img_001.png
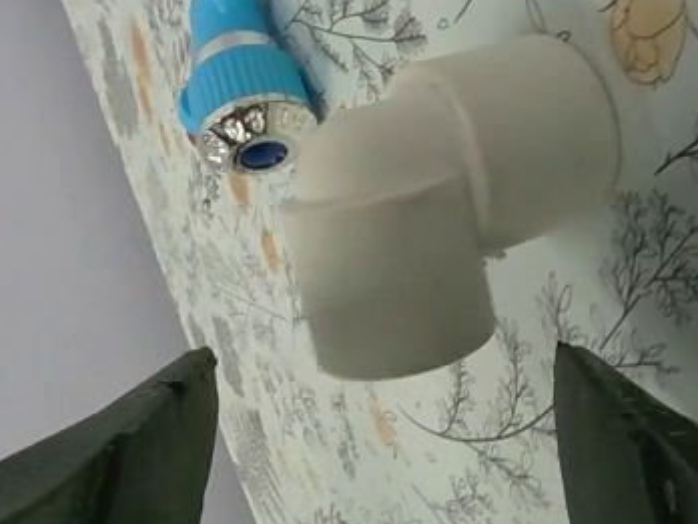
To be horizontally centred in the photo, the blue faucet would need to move right.
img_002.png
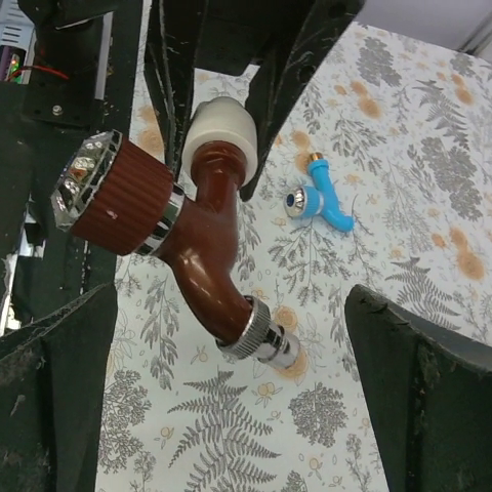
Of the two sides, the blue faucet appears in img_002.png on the right.
